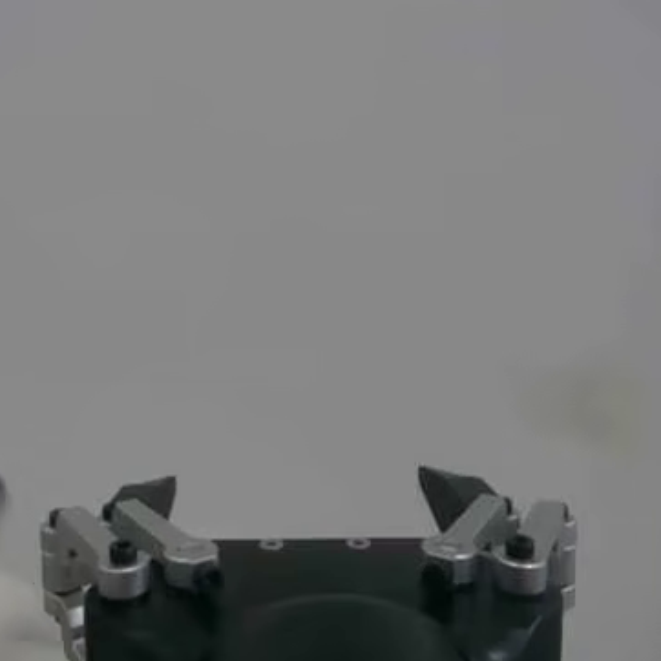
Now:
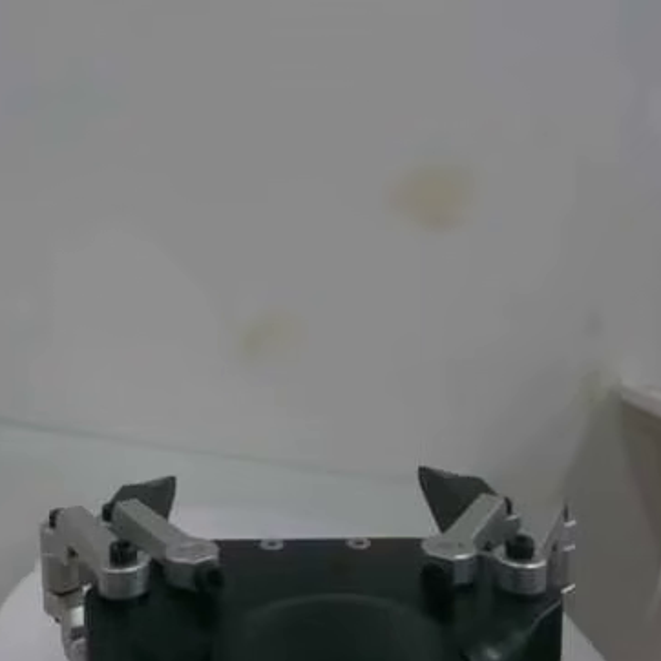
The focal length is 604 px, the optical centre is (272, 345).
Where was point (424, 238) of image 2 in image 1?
[582, 452]
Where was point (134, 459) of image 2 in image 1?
out of view
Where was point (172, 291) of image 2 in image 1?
[277, 510]
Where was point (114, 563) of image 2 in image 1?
on the gripper
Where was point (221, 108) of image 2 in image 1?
[333, 308]
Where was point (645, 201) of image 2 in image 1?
out of view
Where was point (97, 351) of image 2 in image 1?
hidden
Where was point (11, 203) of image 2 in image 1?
[110, 409]
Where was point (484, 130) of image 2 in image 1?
[651, 323]
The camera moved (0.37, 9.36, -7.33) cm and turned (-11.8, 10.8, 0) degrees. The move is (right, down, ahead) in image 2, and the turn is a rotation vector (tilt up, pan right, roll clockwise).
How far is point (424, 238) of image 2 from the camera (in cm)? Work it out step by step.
In image 1: (582, 452)
Lens distortion: small
With the camera's turn undone = (582, 452) rotated by (11.8, -10.8, 0) degrees = (446, 323)
Parallax in y = 323 - 238 = 85 px
Pixels from centre = 323 - 345 = -22 px
Depth = (focal length * move down - pixels from centre * move ahead) / parallax = (604 * 9.36 - (-22) * (-7.33)) / 85 = (5653.44 - 161.26) / 85 = 5492.18 / 85 = 64.6 cm
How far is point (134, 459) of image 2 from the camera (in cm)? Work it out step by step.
In image 1: out of view, so can't triangulate
Depth by eye ≈ 62.9 cm
